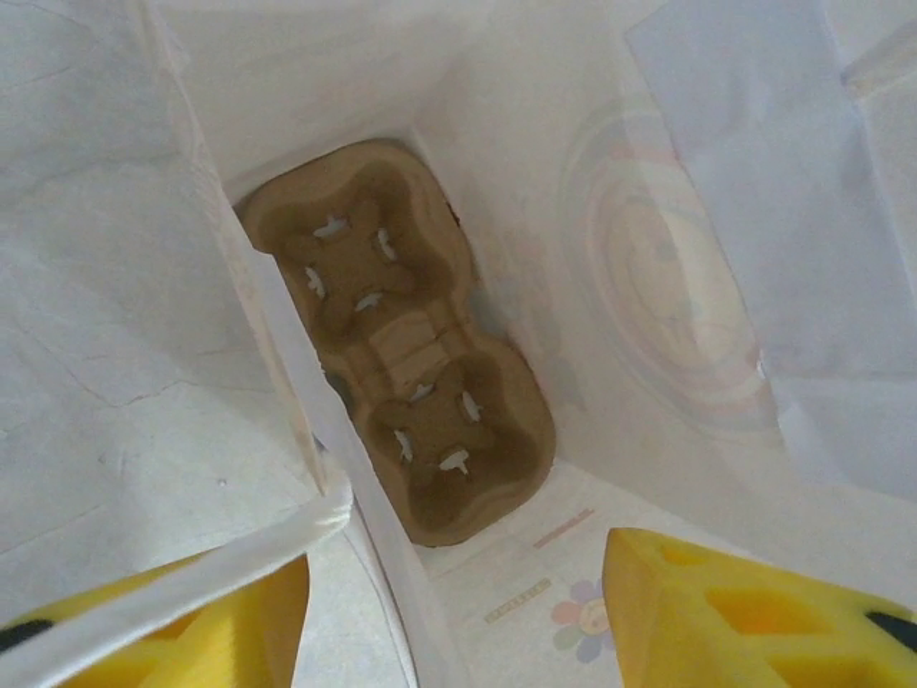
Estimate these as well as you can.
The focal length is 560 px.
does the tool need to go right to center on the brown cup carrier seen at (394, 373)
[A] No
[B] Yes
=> [A] No
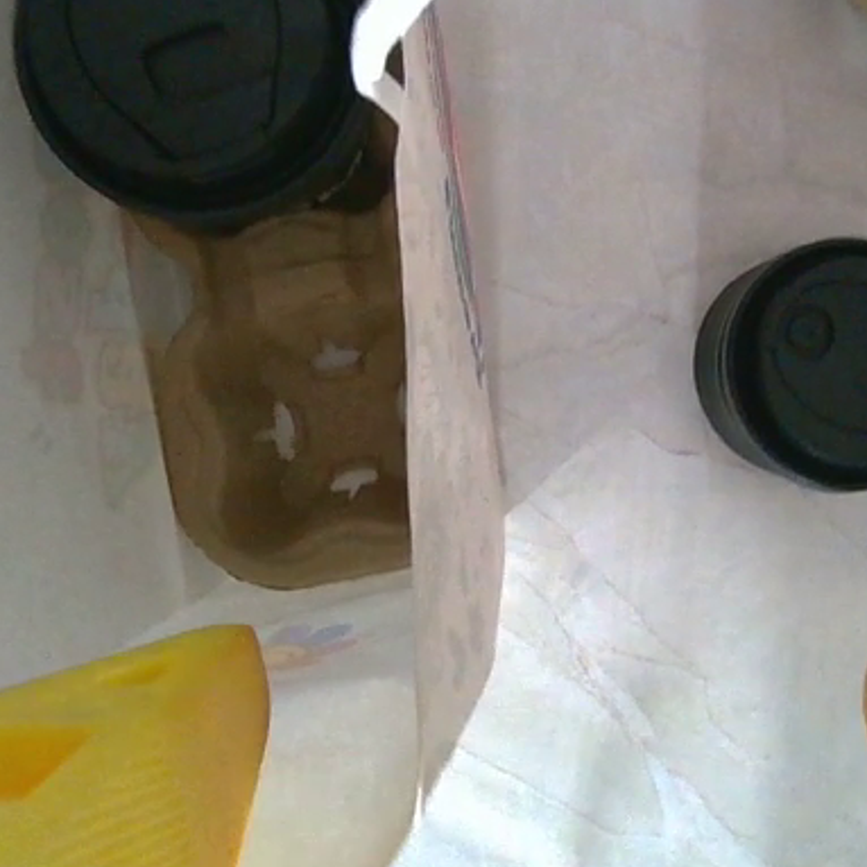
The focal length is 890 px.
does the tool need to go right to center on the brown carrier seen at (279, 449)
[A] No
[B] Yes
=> [A] No
